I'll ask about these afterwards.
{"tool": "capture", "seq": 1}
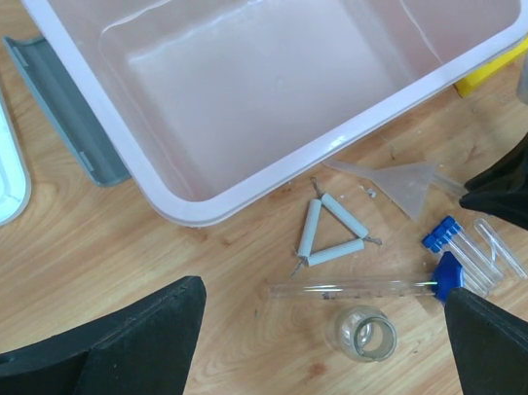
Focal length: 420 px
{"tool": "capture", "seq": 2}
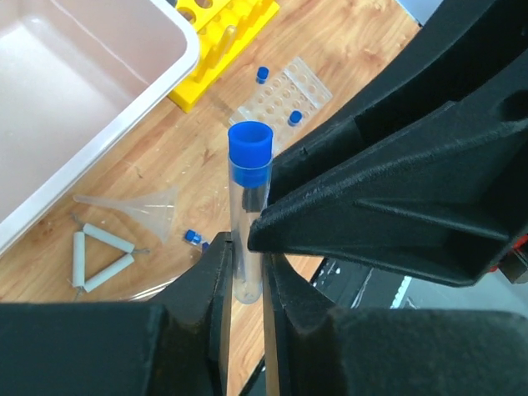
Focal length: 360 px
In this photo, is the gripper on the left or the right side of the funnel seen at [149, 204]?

right

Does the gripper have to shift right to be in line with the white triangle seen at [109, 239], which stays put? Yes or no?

no

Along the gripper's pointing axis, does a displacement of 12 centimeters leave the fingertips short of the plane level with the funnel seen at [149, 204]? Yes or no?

yes

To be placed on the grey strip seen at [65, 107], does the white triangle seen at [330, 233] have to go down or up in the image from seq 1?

up

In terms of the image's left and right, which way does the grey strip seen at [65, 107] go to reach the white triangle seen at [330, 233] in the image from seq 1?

right

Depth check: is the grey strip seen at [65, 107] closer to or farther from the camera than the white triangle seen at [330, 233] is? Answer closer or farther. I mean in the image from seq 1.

closer

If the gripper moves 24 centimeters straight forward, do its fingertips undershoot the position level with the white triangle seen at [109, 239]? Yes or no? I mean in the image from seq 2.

no

